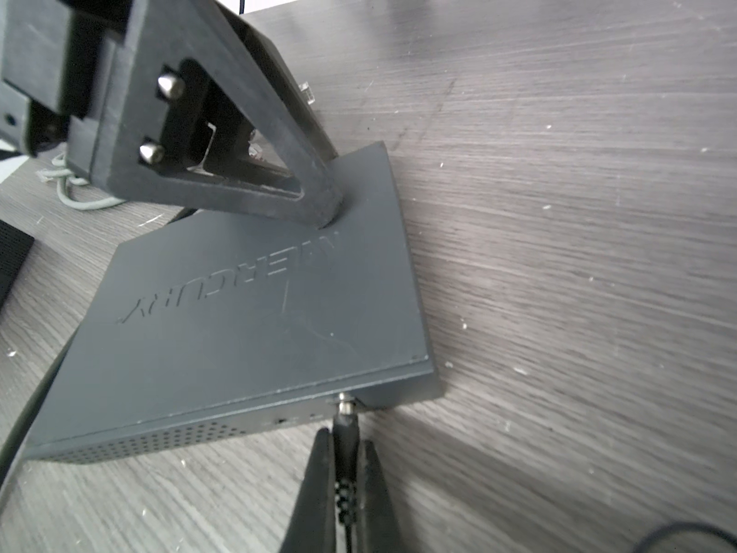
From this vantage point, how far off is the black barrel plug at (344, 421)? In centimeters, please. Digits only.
8.6
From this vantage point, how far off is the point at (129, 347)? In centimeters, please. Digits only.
12.7
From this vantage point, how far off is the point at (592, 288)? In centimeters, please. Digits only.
10.5
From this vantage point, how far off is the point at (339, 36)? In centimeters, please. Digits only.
29.4
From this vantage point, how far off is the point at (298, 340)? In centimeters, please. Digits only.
10.2
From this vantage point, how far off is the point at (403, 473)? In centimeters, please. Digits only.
9.4
